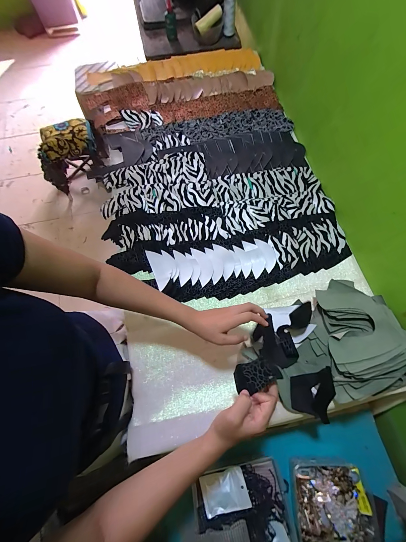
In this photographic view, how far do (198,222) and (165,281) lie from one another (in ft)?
0.619

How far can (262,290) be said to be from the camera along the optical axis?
22.73 inches

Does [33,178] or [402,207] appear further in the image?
[33,178]

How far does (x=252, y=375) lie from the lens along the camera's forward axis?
1.153 ft

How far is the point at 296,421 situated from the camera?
59.1 centimetres

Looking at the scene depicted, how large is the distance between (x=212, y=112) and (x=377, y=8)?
0.496 metres

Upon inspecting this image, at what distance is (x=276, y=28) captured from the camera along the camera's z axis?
773mm

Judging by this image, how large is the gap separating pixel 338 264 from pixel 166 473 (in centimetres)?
57.2

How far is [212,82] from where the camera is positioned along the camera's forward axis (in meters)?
0.832

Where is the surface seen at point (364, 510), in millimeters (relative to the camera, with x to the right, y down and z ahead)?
(339, 504, 479)

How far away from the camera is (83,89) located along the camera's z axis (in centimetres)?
142.8

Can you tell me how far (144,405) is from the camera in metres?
0.495

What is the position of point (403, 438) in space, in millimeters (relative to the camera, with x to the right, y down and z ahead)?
(489, 407, 555)

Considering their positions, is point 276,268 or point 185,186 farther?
point 185,186

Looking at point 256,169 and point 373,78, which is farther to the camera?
point 256,169

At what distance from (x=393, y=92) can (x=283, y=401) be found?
631 mm

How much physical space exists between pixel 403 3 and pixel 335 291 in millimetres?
506

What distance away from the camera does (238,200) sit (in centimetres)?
65.3

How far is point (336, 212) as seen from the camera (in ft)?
2.078

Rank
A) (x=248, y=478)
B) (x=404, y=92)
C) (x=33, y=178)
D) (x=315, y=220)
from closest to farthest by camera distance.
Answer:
1. (x=404, y=92)
2. (x=248, y=478)
3. (x=315, y=220)
4. (x=33, y=178)

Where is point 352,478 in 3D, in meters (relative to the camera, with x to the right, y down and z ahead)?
(0.330, 0.457, 0.503)

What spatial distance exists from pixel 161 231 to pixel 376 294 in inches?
22.06

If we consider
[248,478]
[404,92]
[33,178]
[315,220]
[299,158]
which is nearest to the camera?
[404,92]
